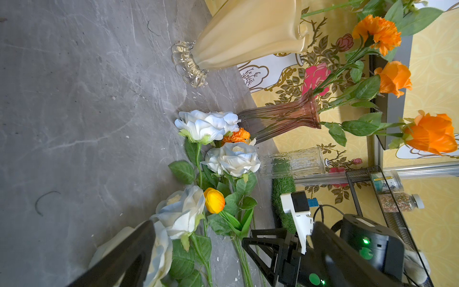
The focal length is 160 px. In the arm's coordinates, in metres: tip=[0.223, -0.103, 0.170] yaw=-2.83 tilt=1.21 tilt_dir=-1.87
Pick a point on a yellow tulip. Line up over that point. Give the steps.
Yellow tulip: pixel (214, 201)
Going straight down, the gripper lands at: (107, 221)
Error right in the picture ≈ 0.134 m
Error up in the picture ≈ 0.025 m
Picture right, in the arm's axes = (cos(yaw), sin(yaw)) = (cos(-2.83), sin(-2.83)) = (-0.952, -0.307)
Picture up, in the arm's axes = (-sin(yaw), cos(yaw)) = (0.307, -0.952)
Move = error right * picture right + error up * picture up = 0.134 * (-0.952, -0.307) + 0.025 * (0.307, -0.952) = (-0.120, -0.065) m
Target = tip + move = (0.223, -0.103) + (-0.120, -0.065) = (0.103, -0.168) m
Distance to move = sqrt((-0.120)^2 + (-0.065)^2) = 0.136 m
Lined up to begin with (within 0.02 m)? 0.136 >= 0.02, so no
